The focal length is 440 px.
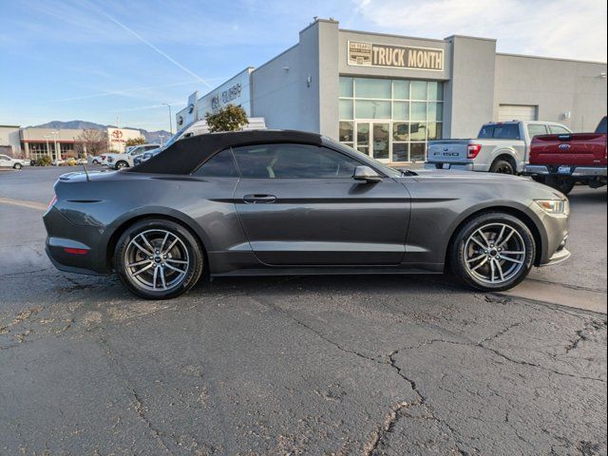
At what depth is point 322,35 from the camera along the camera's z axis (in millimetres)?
21516

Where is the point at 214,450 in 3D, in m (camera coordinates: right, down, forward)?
(-0.43, 1.06, 2.10)

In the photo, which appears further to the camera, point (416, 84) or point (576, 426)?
point (416, 84)

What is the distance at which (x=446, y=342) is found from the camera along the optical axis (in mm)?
3164

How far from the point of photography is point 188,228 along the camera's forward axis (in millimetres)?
4078

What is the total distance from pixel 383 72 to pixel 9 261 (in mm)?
20995

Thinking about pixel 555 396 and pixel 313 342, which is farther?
pixel 313 342

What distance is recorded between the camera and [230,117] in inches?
1090

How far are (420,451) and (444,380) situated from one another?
69 centimetres

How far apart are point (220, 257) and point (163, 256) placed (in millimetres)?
541

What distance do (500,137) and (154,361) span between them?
1263cm

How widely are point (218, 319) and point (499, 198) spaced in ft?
9.01

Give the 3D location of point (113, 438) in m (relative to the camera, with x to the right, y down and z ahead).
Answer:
(-0.94, 1.04, 2.20)

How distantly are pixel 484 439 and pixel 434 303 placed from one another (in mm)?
1845

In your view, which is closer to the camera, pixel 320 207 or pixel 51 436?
pixel 51 436

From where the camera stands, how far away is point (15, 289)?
4555 mm

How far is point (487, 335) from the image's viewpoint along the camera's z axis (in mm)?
3270

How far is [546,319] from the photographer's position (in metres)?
3.55

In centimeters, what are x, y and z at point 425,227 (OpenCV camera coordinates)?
(111, 0, 405)

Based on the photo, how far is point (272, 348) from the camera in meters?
3.12

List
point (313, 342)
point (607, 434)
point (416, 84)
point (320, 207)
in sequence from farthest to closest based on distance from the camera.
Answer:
point (416, 84) → point (320, 207) → point (313, 342) → point (607, 434)

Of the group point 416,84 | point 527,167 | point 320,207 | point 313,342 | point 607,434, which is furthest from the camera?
point 416,84

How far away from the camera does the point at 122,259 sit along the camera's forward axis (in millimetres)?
4043
